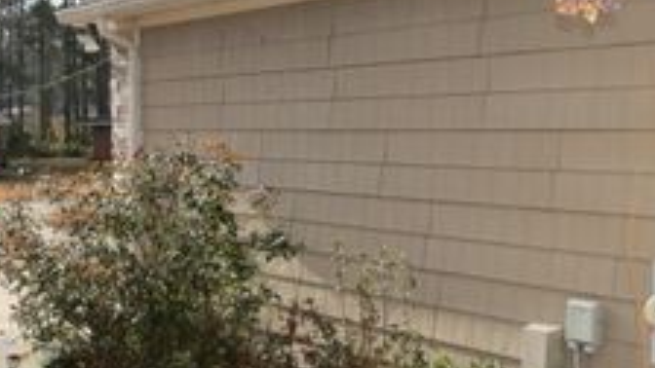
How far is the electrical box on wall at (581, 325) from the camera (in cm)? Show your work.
Edge pixels: (586, 298), (586, 351)
Actual size ≈ 23.9 cm
Apparent size = 351 - 298 = 53 px
Focal length ≈ 1010 px
Depth = focal length · actual size / apparent size = 1010 · 23.9 / 53 = 455.5 cm
